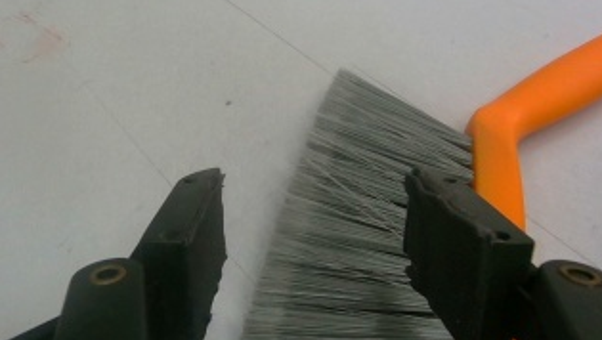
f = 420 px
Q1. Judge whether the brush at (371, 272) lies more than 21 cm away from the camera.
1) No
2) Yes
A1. 1

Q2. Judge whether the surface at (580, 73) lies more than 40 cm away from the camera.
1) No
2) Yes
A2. 1

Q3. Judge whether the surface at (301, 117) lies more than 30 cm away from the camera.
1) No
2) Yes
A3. 1

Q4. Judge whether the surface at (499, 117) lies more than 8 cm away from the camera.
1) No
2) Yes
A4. 2

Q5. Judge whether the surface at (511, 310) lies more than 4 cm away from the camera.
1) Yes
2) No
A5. 1

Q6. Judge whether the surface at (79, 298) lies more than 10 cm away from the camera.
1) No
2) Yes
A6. 1

